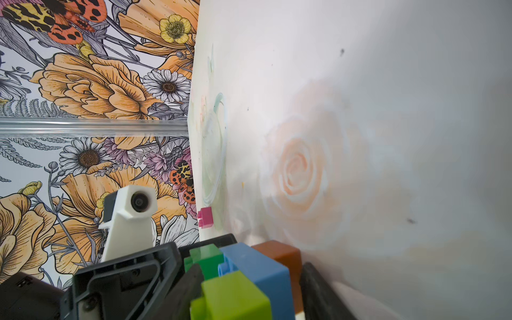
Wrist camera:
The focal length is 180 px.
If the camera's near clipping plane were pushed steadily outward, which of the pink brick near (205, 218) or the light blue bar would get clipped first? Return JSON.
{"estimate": "the light blue bar"}

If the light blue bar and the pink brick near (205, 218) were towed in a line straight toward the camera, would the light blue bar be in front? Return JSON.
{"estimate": "yes"}

